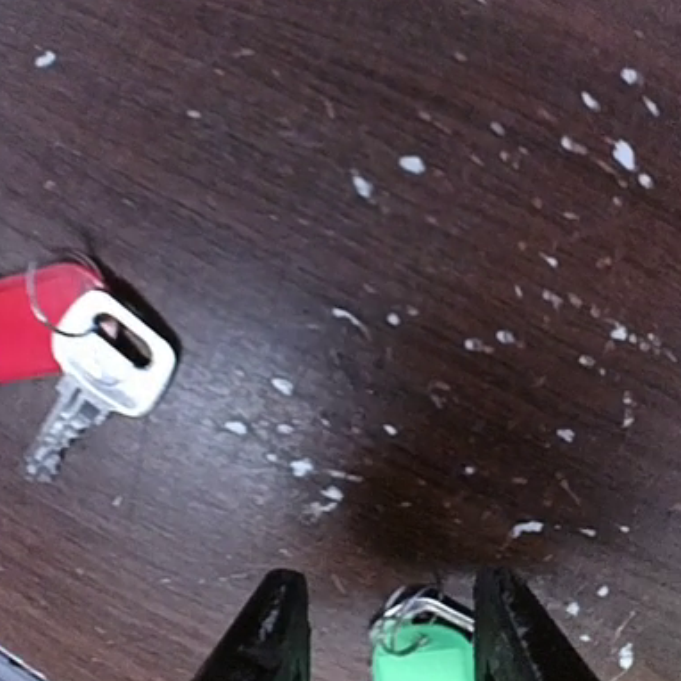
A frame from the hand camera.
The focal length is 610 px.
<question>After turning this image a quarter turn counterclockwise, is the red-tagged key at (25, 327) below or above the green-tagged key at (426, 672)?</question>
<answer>below</answer>
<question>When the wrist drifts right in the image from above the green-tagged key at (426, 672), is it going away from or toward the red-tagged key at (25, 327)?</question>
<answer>away from</answer>
